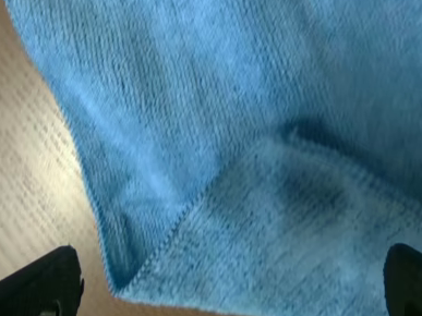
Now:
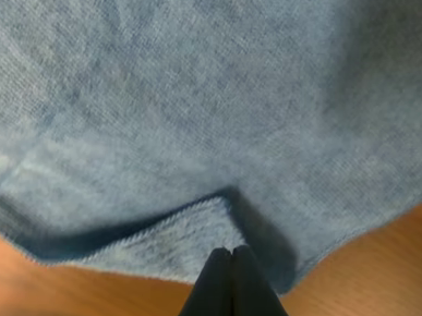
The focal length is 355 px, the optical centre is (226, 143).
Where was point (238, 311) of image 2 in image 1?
on the gripper
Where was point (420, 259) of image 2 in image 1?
out of view
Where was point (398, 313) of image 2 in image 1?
out of view
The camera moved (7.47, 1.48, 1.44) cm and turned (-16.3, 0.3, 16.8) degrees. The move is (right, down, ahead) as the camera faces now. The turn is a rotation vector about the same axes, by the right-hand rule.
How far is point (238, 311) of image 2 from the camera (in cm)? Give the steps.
Match in image 1: it moves with the camera, so can't triangulate
Estimated depth ~ 6.5 cm
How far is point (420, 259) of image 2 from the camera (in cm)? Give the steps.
Match in image 1: out of view, so can't triangulate
Estimated depth ~ 20.4 cm
